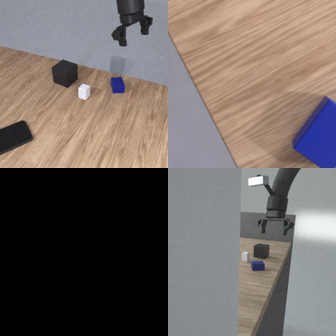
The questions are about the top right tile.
How far back from the lens is the spot at pixel [201, 15]? (in cm) 30.4
Looking at this photo, what's the depth of the spot at pixel [174, 94]? (in cm) 125.3
Find the distance between the spot at pixel [322, 51] and the camera. (in cm) 29.6
Give me the range from the camera to the spot at pixel [259, 121]. (in cm) 30.5
What distance separates the spot at pixel [174, 94] from the spot at pixel [322, 51]? (in cm) 101.2
dist the spot at pixel [259, 121] to the spot at pixel [201, 15]? (in cm) 10.2
